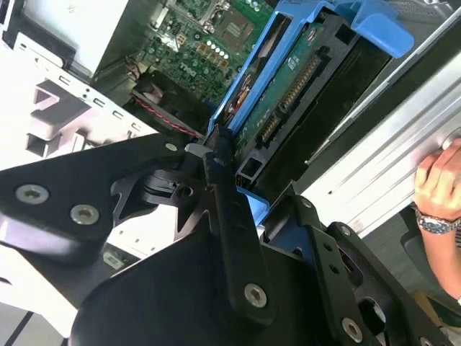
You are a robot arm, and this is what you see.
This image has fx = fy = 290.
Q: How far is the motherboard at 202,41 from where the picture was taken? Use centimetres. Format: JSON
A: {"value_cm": 39.9}
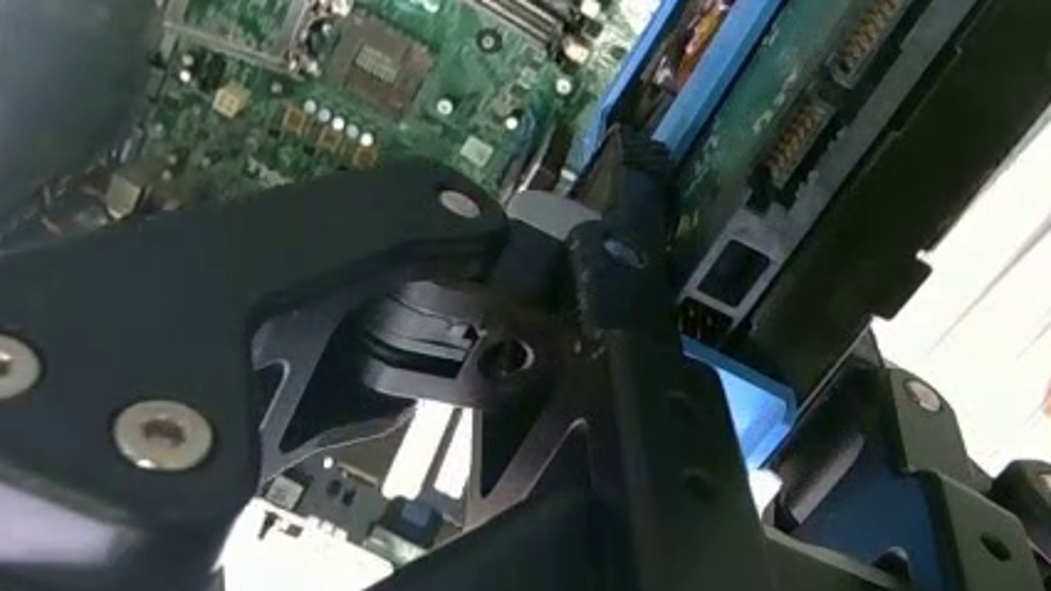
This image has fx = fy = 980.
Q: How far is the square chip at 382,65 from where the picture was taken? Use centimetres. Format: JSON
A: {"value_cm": 44.8}
